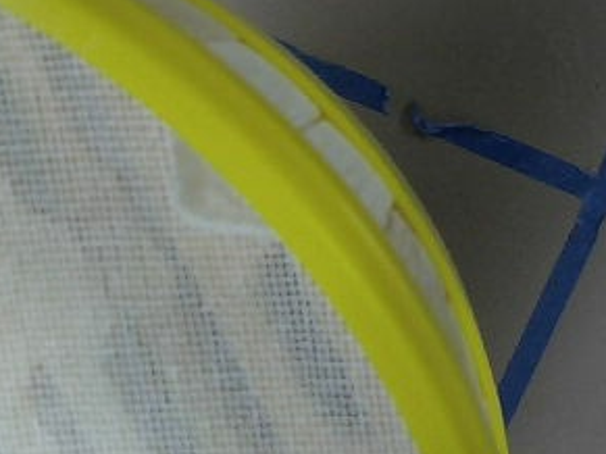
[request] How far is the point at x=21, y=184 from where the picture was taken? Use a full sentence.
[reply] Seen from the camera, the point at x=21, y=184 lies at a depth of 14.6 centimetres.
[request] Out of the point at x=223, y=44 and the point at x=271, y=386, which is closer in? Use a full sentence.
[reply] The nearer to the camera, of the point at x=223, y=44 and the point at x=271, y=386, is the point at x=223, y=44.
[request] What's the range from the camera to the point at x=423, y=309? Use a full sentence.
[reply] The estimated depth of the point at x=423, y=309 from the camera is 11.5 centimetres.
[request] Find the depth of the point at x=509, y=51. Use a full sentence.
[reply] Measured from the camera, the point at x=509, y=51 is 32.8 centimetres away.
